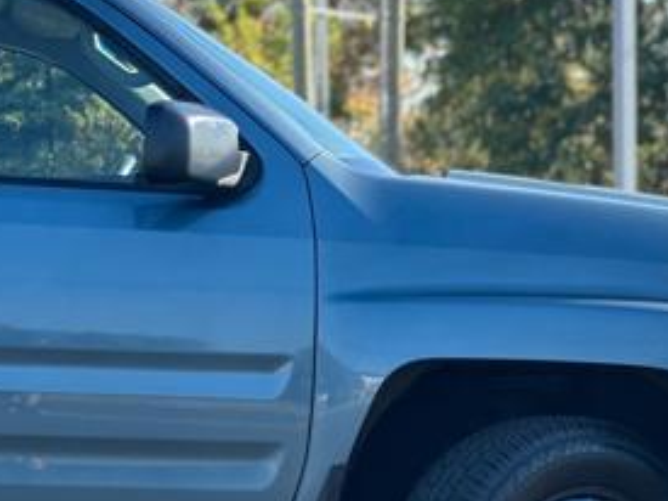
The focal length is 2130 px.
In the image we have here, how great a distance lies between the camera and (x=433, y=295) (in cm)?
493

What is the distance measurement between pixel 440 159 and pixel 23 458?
2923 centimetres

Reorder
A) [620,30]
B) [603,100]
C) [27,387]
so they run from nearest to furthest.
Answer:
[27,387]
[620,30]
[603,100]

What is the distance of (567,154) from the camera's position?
27.6m

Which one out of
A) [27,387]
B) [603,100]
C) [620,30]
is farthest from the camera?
[603,100]

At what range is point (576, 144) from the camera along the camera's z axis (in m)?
27.6

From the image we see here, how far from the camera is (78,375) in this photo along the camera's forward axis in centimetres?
476

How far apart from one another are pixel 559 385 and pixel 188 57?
121 cm

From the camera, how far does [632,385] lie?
5.24 m

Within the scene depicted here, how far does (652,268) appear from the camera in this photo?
199 inches

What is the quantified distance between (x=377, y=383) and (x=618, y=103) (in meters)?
16.2

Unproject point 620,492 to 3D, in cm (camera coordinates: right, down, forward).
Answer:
(68, 58, 509)

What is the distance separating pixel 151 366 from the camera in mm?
4786

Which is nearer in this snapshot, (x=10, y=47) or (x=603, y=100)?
(x=10, y=47)

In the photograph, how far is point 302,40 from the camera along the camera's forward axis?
29653 mm

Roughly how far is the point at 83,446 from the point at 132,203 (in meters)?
0.57

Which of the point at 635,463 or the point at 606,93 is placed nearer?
the point at 635,463

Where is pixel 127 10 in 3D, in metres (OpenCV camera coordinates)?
(-0.49, -0.57, 5.07)

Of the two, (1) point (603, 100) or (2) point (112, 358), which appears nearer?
(2) point (112, 358)

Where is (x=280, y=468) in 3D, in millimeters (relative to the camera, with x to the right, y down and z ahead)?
(-122, 497, 4860)

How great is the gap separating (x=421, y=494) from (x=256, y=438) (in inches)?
17.9

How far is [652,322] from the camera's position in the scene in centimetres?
501

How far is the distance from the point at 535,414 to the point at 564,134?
2268cm
